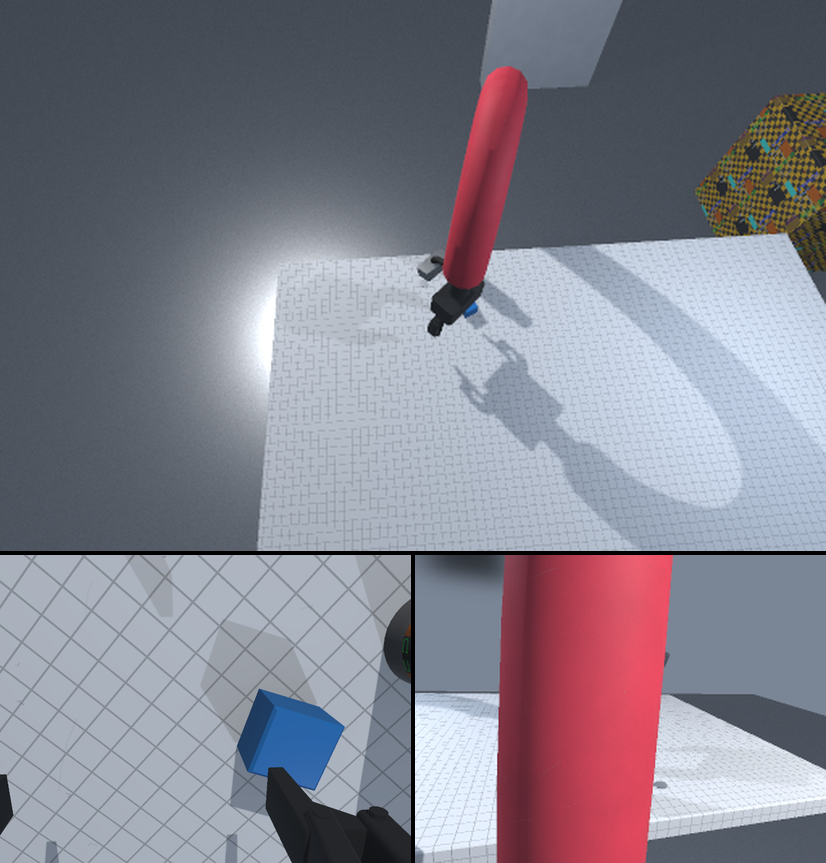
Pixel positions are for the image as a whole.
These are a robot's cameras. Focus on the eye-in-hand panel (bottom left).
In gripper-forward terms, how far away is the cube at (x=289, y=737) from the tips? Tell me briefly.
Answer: 2.7 cm or so.
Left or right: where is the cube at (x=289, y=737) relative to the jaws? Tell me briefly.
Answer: Should be right.
